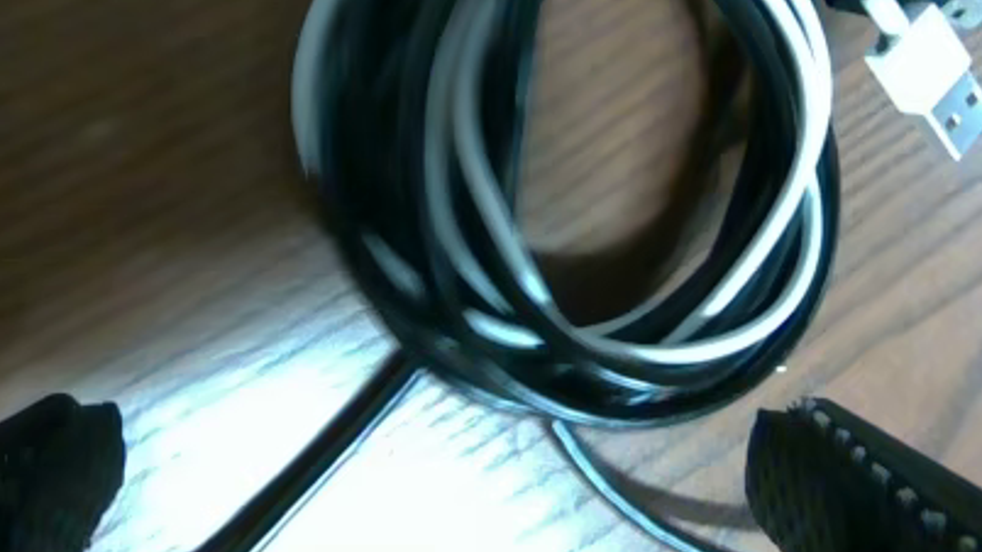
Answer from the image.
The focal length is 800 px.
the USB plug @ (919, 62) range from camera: 13 centimeters
